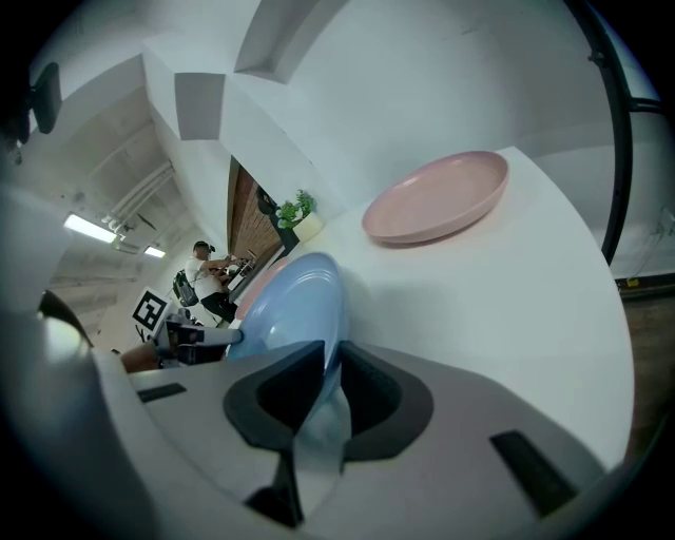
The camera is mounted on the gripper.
I'm trying to tell which is farther from the camera, the spot at pixel (209, 162) or the spot at pixel (458, 216).
Answer: I think the spot at pixel (209, 162).
I want to know how far the spot at pixel (411, 313) is from the camera. Report lengths in cm.
Answer: 14.3 cm from the camera.
I want to know how far the spot at pixel (410, 151) is from the camera. Report lengths in cm.
Answer: It's roughly 36.7 cm from the lens.
Determine whether the spot at pixel (394, 314) is positioned farther from the camera than the spot at pixel (223, 187).
Answer: Nope
